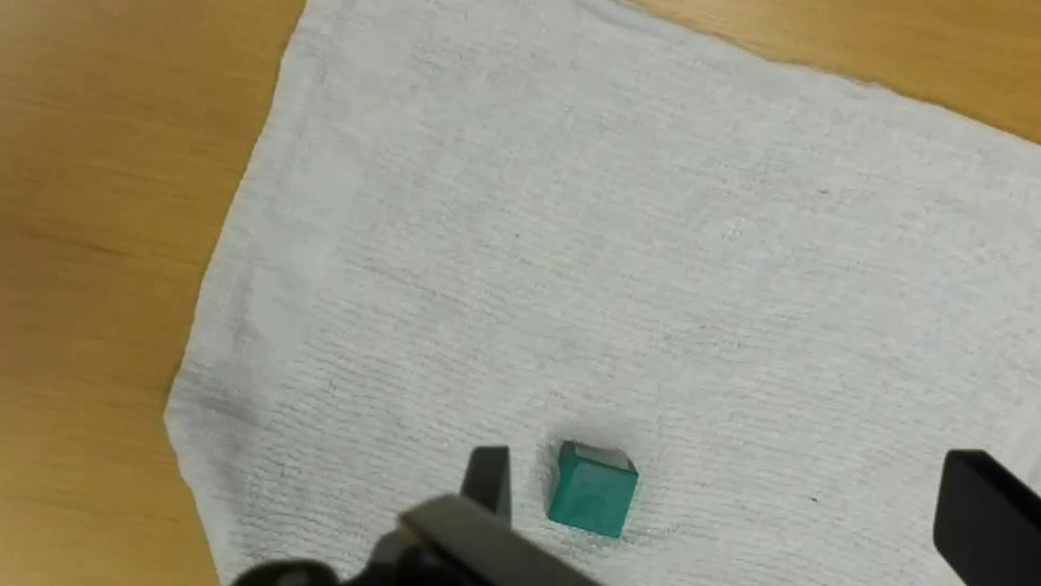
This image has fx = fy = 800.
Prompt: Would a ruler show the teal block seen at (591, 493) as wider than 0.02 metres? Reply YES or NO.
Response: YES.

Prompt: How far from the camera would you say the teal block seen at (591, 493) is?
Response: 362 millimetres.

